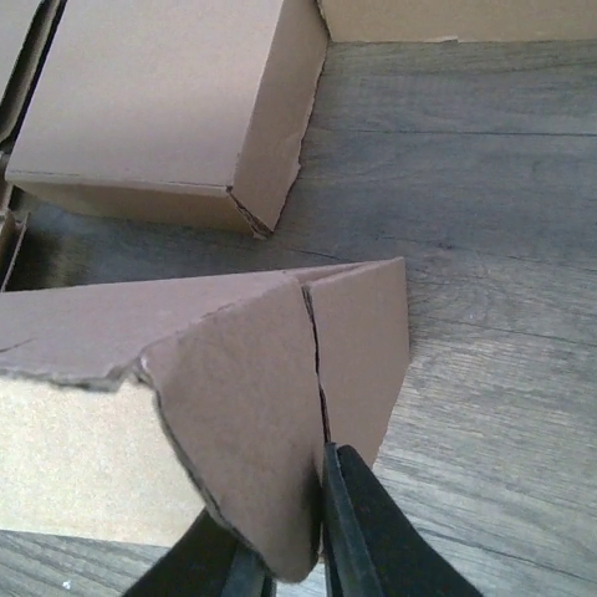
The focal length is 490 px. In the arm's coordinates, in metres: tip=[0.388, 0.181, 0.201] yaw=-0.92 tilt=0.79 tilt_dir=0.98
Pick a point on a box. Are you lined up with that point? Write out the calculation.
Box: at (353, 19)
Spot straight below the gripper: (300, 473)
Offset right in the picture ≈ -0.013 m (measured in the arm's xy plane; from this camera angle, the point appears right of the landing spot)
Offset up in the picture ≈ 0.279 m
Picture right, in the arm's axes = (cos(yaw), sin(yaw)) = (cos(-0.92), sin(-0.92)) = (0.606, -0.796)
Picture up, in the arm's axes = (-sin(yaw), cos(yaw)) = (0.796, 0.606)
Move = offset right × picture right + offset up × picture up = -0.013 × (0.606, -0.796) + 0.279 × (0.796, 0.606) = (0.214, 0.179) m
New position = tip + move = (0.388, 0.181) + (0.214, 0.179) = (0.602, 0.360) m
Distance to move = √(0.214² + 0.179²) = 0.279 m
Lined up (within 0.02 m)? 0.279 ≥ 0.02, so no
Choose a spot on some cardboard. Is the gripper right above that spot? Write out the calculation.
Cardboard: at (168, 112)
Spot straight below the gripper: (300, 473)
Offset right in the picture ≈ -0.124 m
Offset up in the picture ≈ 0.204 m
Picture right, in the arm's axes = (cos(yaw), sin(yaw)) = (cos(-0.92), sin(-0.92)) = (0.606, -0.796)
Picture up, in the arm's axes = (-sin(yaw), cos(yaw)) = (0.796, 0.606)
Move = offset right × picture right + offset up × picture up = -0.124 × (0.606, -0.796) + 0.204 × (0.796, 0.606) = (0.087, 0.222) m
New position = tip + move = (0.388, 0.181) + (0.087, 0.222) = (0.475, 0.403) m
Distance to move = √(0.087² + 0.222²) = 0.238 m
Lined up (within 0.02 m)? 0.238 ≥ 0.02, so no
